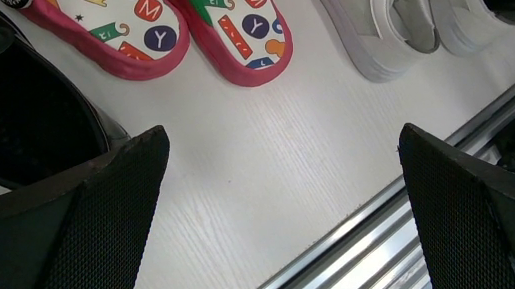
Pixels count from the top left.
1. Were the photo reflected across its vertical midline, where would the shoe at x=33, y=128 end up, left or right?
Right.
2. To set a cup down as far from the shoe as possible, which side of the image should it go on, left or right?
Right.
